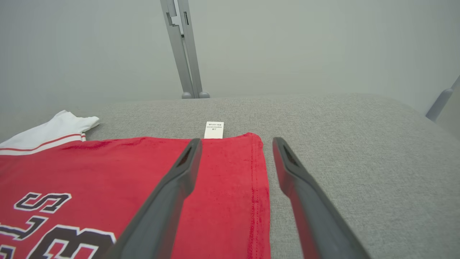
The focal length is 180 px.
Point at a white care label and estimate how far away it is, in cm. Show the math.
Location: (214, 126)
Endpoints: (205, 130), (222, 130)
Span in pixels = 222 − 205 = 17 px
True span ≈ 2.6 cm
Distance = focal length × true span / span in pixels = 180 × 2.6 / 17 = 27.5 cm
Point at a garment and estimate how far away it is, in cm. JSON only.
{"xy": [77, 186], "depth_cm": 20.7}
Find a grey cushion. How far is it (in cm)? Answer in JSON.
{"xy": [379, 155], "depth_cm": 22.9}
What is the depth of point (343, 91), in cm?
65.6
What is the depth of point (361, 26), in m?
0.527
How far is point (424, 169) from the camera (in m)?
0.210
